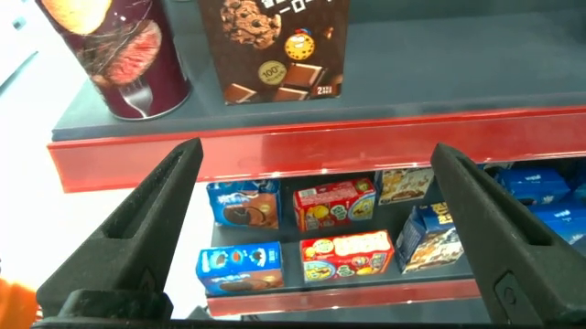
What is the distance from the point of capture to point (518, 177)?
48.4 cm

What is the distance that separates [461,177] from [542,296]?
0.143ft

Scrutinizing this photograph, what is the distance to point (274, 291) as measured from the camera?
1.655 ft

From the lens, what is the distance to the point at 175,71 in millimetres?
213

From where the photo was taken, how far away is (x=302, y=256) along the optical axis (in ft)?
1.522

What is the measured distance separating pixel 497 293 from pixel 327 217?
0.471 meters

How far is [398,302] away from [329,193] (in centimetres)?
22.4

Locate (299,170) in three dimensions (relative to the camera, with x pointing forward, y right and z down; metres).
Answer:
(0.222, 0.005, 0.001)

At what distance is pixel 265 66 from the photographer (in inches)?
7.78

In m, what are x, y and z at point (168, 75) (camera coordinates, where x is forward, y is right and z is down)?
(0.208, -0.087, -0.066)

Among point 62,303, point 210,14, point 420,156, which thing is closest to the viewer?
point 62,303

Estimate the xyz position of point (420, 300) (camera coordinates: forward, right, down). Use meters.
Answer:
(0.518, 0.223, 0.228)

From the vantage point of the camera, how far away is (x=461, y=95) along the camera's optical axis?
214 mm

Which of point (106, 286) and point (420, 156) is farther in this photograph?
point (420, 156)

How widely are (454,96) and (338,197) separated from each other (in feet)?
1.093

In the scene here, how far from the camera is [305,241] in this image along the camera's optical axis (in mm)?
478

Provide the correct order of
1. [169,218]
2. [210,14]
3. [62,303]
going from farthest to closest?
[210,14] > [169,218] > [62,303]

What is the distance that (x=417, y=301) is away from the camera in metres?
0.520

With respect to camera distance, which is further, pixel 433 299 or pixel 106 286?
pixel 433 299

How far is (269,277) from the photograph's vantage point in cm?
47.0

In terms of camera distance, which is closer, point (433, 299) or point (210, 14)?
point (210, 14)

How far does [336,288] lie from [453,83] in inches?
15.47

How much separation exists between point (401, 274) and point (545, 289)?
0.488 metres
